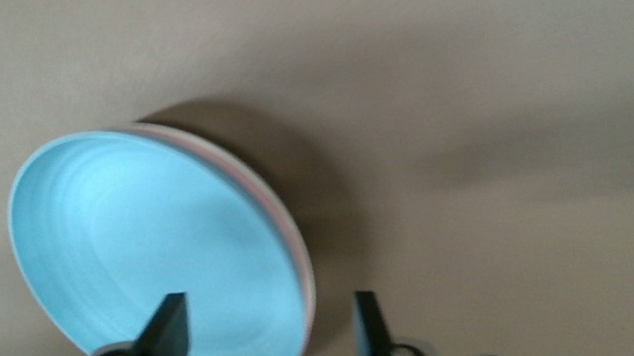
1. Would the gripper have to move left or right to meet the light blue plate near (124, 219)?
Left
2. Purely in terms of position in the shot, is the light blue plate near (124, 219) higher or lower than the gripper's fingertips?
Higher
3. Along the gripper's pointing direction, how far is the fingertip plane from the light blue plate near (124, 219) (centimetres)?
~12.6 centimetres
